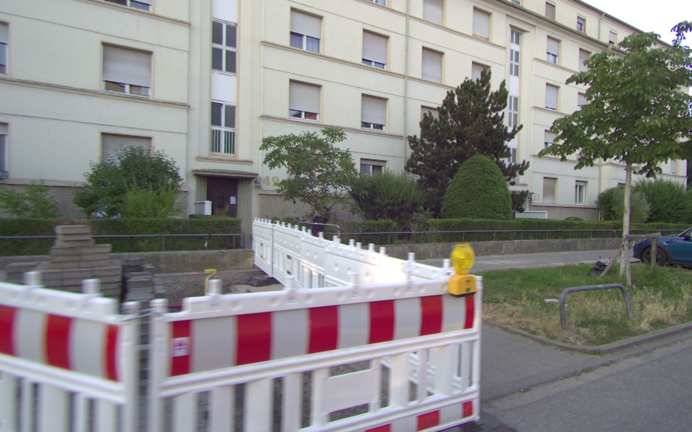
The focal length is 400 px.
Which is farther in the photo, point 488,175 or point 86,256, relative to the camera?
point 488,175

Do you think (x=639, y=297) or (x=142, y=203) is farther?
(x=142, y=203)

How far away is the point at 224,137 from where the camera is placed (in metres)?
16.3

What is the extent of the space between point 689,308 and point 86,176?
573 inches

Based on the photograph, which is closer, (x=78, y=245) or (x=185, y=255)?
(x=78, y=245)

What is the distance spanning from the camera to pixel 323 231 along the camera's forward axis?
11020mm

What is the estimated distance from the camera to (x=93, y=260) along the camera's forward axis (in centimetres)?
481

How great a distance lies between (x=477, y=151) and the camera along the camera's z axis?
17.7 metres

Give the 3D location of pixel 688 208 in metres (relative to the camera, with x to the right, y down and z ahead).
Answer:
(24.04, -0.54, 28.49)

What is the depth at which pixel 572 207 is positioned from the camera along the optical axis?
28.9 m

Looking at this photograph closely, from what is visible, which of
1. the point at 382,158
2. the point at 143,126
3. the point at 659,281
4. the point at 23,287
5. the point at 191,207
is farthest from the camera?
the point at 382,158

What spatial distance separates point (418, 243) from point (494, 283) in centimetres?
430

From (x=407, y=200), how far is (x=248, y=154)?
6.88m

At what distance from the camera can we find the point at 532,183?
2643cm

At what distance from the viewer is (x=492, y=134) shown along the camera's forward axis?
16724mm

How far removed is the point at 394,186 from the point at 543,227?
6.22 meters

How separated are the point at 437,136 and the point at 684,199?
56.2 ft

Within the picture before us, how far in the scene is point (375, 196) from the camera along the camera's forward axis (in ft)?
47.2

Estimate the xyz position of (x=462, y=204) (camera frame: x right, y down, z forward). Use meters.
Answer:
(4.65, -0.42, 16.09)

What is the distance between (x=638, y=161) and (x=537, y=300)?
3652 mm

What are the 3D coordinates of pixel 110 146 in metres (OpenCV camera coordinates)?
(-8.36, -2.38, 14.07)

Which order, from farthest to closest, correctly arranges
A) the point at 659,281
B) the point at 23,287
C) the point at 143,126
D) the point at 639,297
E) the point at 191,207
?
1. the point at 191,207
2. the point at 143,126
3. the point at 659,281
4. the point at 639,297
5. the point at 23,287

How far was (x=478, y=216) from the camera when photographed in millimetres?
15912
